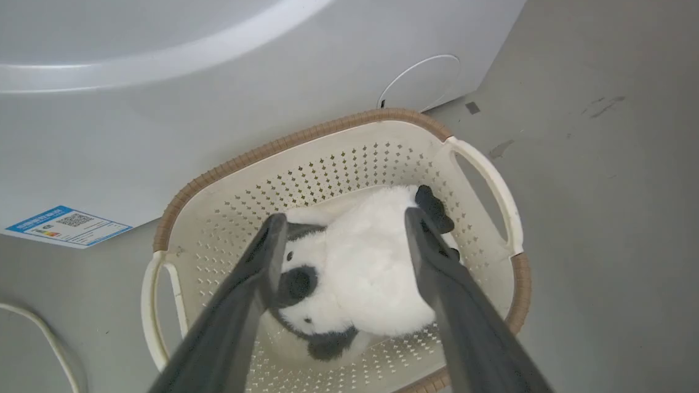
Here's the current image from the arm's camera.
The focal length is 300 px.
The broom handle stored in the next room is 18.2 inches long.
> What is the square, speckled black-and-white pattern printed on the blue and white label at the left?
A QR code
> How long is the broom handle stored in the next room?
18.2 inches
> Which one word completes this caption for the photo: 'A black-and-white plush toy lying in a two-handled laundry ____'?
Basket
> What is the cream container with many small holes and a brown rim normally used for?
It is normally used for holding and carrying clothes or other household items.
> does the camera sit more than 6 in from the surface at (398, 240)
yes
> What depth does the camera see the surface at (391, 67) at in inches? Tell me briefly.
12.4 in or so.
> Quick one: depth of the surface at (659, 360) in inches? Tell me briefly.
That's 13.4 in.
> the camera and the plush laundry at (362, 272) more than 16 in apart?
no
